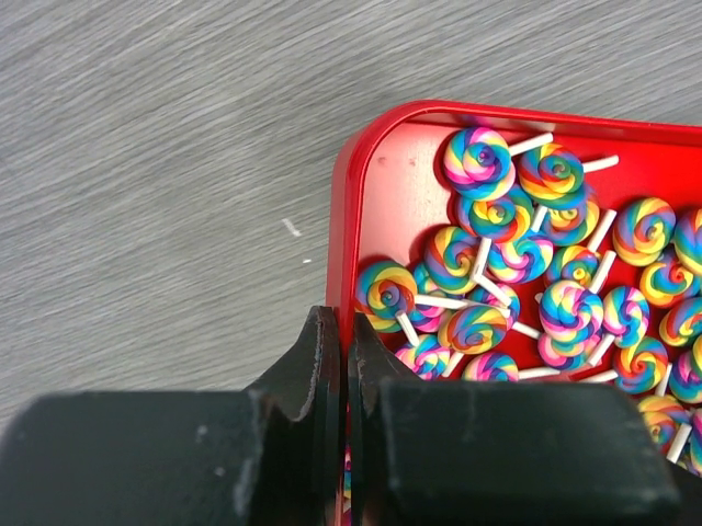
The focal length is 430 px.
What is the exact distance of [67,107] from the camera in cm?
20.9

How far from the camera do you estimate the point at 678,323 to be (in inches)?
6.98

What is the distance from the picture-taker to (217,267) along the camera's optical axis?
21.8 centimetres

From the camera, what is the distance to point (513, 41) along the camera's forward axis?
0.180 m

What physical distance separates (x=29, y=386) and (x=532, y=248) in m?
0.280

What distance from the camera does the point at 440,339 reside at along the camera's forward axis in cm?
16.7

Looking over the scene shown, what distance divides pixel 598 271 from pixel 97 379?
260 mm

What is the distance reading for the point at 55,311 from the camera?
0.235 metres

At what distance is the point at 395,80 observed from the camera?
0.189m

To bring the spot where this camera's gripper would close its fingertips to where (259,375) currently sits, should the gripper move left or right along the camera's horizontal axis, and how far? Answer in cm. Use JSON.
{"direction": "left", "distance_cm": 4.6}

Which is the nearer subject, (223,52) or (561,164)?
(561,164)

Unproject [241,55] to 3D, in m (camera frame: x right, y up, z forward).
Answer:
(-0.050, 0.095, 0.194)

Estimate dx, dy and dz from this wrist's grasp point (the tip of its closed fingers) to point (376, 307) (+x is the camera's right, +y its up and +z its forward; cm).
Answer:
(1.2, 0.3, 1.0)

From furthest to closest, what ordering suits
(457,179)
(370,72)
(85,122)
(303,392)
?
(85,122), (370,72), (457,179), (303,392)

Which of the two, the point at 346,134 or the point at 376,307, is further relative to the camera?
the point at 346,134

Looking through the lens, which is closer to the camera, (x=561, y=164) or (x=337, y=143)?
(x=561, y=164)

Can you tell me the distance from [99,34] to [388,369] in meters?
0.212

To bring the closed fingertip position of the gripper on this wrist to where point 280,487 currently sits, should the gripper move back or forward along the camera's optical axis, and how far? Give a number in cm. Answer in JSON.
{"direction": "back", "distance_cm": 10.2}

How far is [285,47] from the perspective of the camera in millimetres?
191

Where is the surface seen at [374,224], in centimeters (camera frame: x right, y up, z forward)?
(0.8, 1.5, 15.9)

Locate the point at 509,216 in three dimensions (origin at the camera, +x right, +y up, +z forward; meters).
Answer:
(0.058, 0.018, 0.159)

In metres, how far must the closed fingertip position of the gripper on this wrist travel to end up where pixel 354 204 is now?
0.046

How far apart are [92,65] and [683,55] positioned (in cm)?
26.1

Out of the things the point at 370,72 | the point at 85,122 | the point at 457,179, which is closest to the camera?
the point at 457,179

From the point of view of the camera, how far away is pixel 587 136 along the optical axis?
0.522 ft

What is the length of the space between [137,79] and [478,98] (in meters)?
0.158

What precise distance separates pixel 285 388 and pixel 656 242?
163 mm
